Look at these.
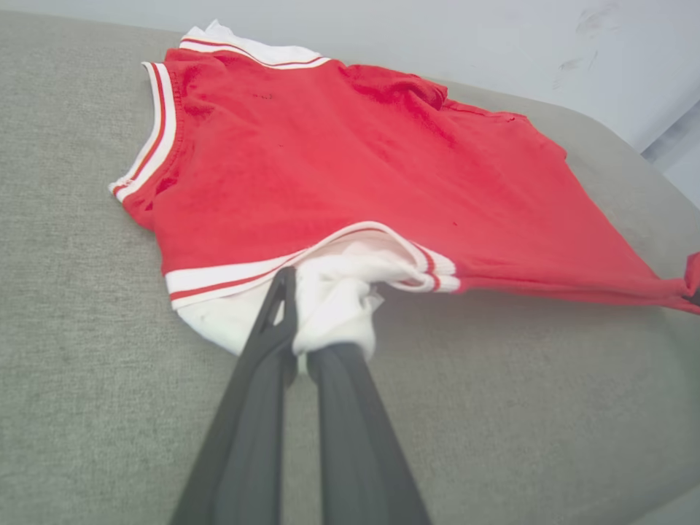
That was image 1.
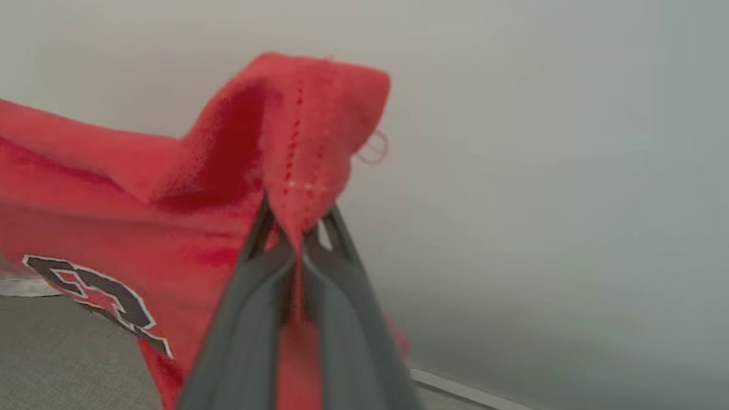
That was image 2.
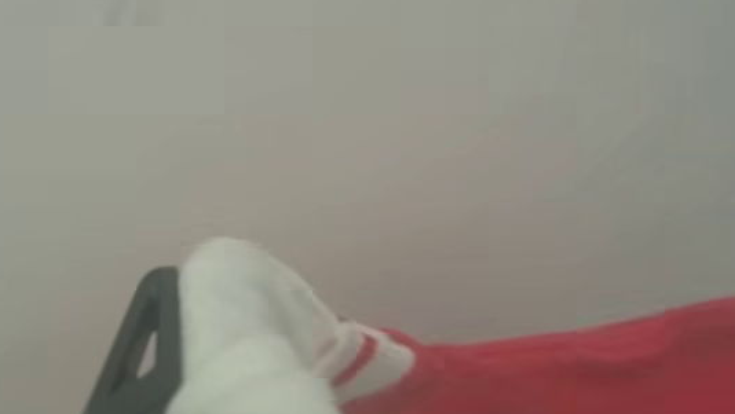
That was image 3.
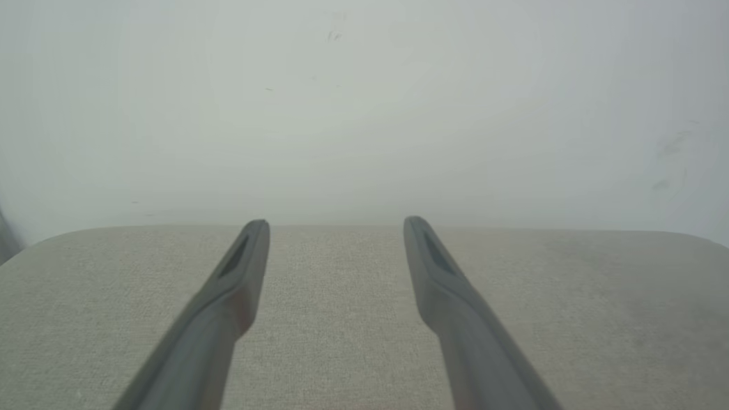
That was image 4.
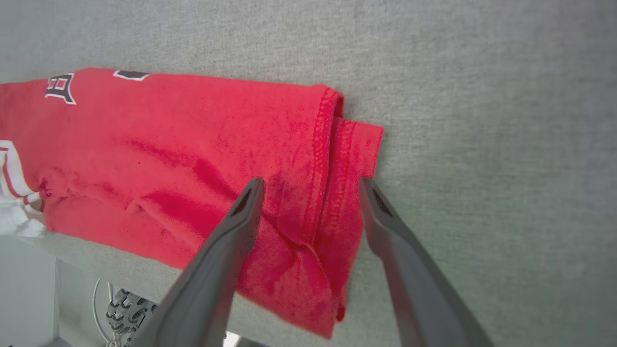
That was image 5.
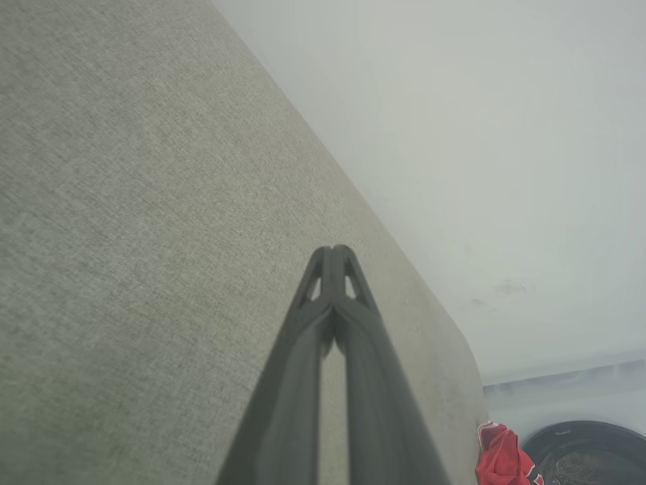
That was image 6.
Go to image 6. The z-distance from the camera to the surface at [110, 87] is 19.6 cm.
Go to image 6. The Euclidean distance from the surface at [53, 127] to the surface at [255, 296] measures 14.0 cm.
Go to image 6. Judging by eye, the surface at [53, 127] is 16.3 cm from the camera.
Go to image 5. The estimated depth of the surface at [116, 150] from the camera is 16.6 cm.
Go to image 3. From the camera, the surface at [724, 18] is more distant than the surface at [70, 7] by 11.3 cm.
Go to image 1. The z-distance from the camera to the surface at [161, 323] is 17.5 cm.
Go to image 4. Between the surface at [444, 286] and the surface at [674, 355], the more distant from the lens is the surface at [674, 355].
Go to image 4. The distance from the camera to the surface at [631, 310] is 38.4 cm.
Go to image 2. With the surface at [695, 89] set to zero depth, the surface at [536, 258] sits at 11.3 cm.
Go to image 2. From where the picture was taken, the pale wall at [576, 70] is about 26.3 cm away.
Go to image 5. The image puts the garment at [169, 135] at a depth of 14.8 cm.
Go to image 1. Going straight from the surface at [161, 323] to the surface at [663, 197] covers 59.3 cm.
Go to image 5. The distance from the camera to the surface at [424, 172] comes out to 10.6 cm.
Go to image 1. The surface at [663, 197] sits 48.0 cm from the camera.
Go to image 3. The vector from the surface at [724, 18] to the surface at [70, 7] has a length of 31.1 cm.
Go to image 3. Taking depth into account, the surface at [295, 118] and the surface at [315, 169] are 2.8 cm apart.
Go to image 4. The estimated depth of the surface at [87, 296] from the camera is 33.7 cm.
